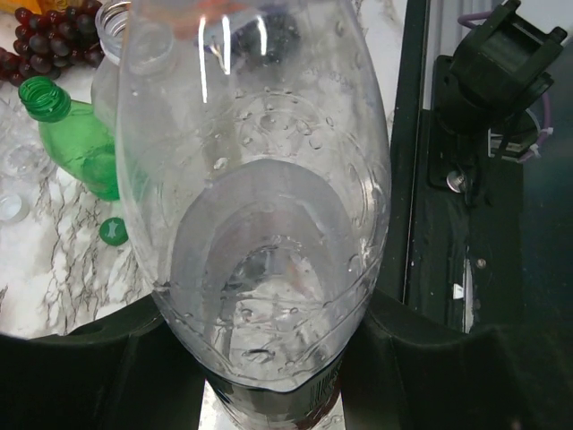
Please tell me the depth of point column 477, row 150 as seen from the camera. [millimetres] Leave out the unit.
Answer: 425
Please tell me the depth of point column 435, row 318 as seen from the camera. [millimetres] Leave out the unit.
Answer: 364
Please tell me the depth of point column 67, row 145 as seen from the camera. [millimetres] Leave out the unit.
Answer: 288
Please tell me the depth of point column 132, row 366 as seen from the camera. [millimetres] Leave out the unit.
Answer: 64
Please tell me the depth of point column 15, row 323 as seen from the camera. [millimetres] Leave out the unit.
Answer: 348
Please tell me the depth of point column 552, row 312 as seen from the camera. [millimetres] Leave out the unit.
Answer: 366
